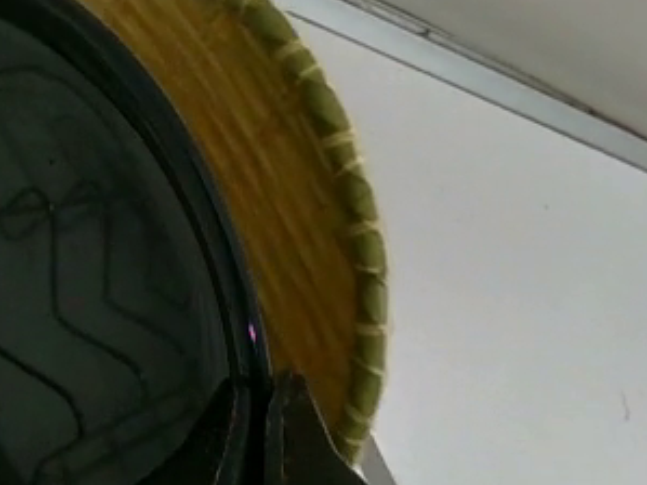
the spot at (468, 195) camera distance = 45.1 cm
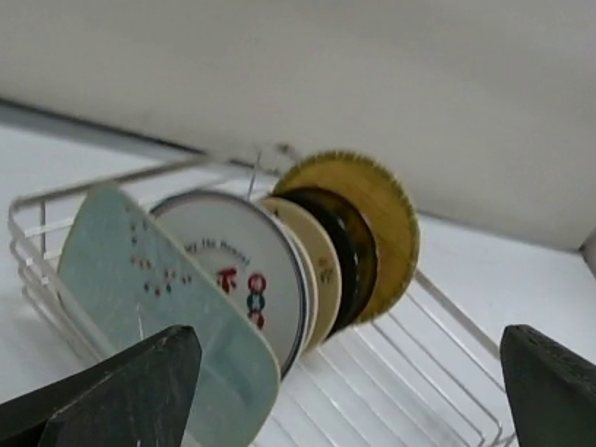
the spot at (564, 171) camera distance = 89.6 cm
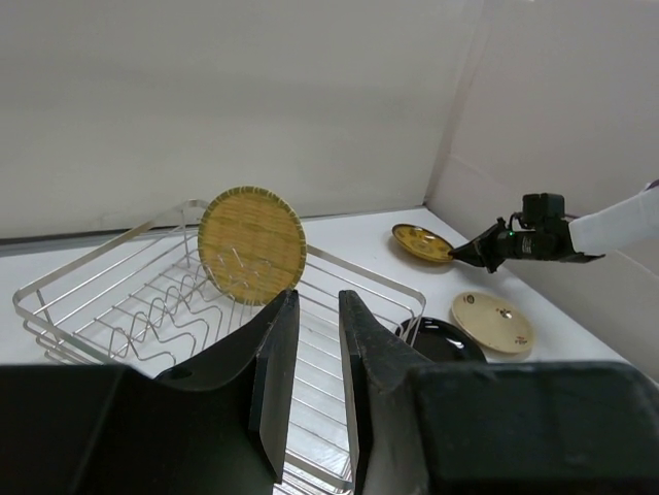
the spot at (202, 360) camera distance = 8.2 cm
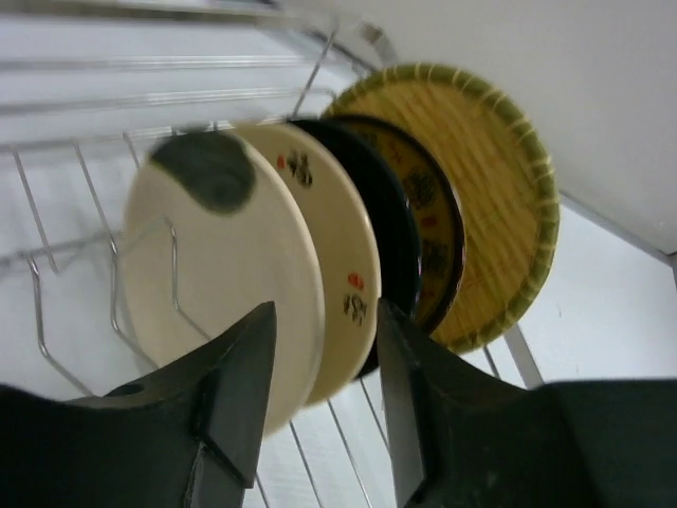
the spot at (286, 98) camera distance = 36.7 cm
